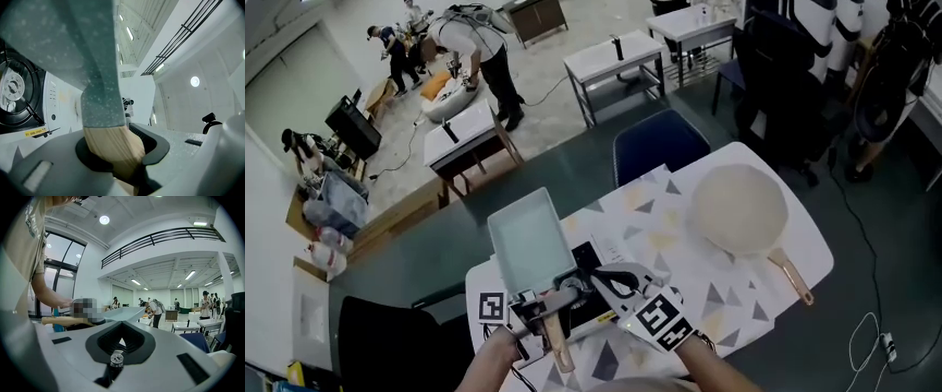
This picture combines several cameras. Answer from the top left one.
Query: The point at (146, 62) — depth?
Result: The depth is 225.5 cm.
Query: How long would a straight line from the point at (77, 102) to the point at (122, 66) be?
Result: Around 248.5 cm.
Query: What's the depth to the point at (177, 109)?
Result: 410.3 cm, roughly.
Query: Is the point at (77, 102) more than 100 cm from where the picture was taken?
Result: No
